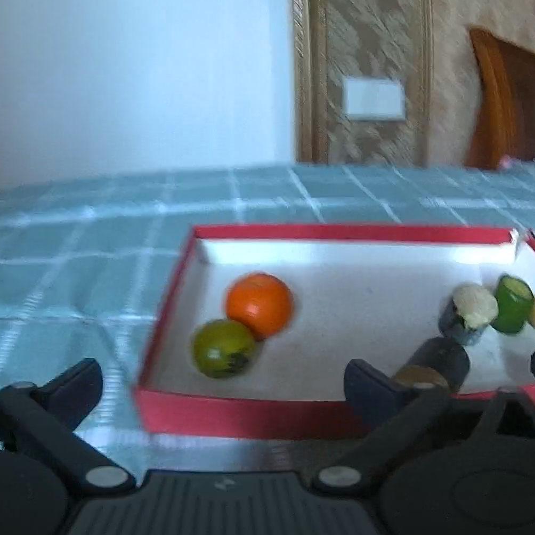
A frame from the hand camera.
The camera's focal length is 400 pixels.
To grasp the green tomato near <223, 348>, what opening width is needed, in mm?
35 millimeters
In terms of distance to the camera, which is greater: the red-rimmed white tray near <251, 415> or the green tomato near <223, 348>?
the green tomato
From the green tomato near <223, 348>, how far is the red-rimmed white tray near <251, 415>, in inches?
1.7 inches
